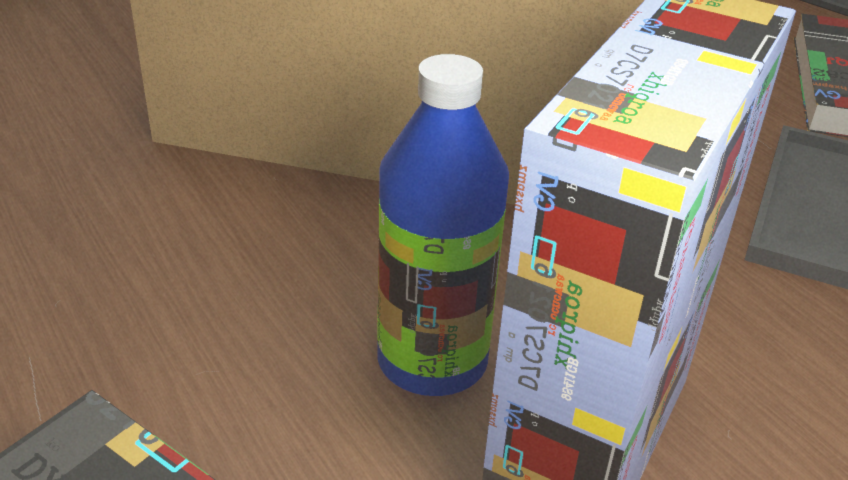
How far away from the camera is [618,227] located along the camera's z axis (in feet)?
1.070

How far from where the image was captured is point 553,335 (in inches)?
14.49

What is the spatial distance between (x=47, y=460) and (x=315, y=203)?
0.303 meters

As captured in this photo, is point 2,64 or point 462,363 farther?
point 2,64

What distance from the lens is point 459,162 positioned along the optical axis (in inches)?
17.80

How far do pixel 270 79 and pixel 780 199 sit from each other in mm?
380

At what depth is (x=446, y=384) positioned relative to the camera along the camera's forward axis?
53.0 cm

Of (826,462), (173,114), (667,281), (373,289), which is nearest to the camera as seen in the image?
(667,281)

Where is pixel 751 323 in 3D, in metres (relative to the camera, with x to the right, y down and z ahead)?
(0.204, 0.052, 0.594)

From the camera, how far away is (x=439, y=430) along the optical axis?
1.690 feet

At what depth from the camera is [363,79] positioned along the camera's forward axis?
65.3 cm

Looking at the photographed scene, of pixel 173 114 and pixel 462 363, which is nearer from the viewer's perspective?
pixel 462 363

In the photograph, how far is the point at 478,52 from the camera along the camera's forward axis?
2.035 ft

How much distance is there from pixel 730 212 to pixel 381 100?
0.285 meters

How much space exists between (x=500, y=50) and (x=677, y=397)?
0.802ft

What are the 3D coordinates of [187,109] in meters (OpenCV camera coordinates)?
(-0.175, -0.097, 0.705)

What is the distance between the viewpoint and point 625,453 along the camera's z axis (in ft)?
1.272

